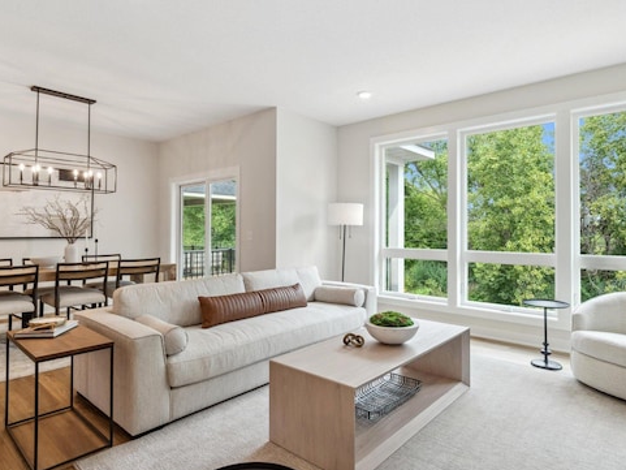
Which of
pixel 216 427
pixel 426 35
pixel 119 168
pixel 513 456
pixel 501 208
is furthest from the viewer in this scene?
pixel 119 168

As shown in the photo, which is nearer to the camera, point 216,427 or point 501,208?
point 216,427

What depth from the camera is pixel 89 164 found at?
5.57 meters

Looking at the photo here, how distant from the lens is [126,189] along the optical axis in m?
6.27

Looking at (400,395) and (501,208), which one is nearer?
(400,395)

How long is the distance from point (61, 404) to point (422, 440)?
239 cm

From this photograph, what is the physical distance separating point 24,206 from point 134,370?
431 centimetres

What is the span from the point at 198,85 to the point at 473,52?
267 centimetres

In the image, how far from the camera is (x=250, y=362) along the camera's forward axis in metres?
2.76

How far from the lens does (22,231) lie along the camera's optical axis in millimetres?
5228

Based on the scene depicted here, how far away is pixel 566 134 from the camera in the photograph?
370 centimetres

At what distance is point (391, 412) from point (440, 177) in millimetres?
3082

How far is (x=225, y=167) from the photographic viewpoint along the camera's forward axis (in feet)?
17.8

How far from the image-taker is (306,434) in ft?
6.59

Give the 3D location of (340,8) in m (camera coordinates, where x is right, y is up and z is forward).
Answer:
(0.19, 1.53, 2.62)

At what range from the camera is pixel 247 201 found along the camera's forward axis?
5.05 m

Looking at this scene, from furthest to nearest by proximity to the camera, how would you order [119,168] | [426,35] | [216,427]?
[119,168]
[426,35]
[216,427]

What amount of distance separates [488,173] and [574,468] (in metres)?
3.09

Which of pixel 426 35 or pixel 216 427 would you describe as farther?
pixel 426 35

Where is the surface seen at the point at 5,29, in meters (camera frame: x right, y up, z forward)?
(-2.28, 1.53, 2.97)

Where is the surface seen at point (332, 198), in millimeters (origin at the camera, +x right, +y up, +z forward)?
(282, 516, 5476)

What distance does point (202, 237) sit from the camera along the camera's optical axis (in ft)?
19.6

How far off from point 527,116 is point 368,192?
202 centimetres
